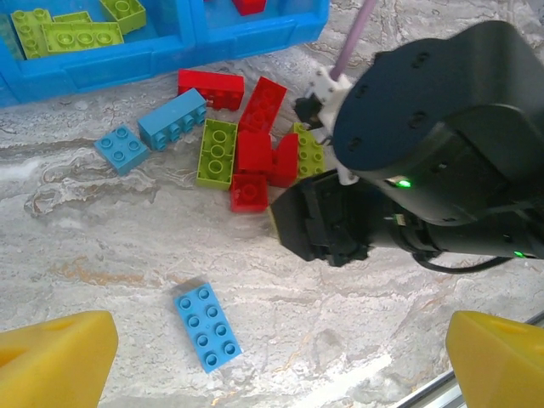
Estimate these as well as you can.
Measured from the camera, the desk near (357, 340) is 12.6 inches away.
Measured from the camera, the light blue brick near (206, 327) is 10.5 inches away.
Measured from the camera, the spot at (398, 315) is 13.3 inches away.
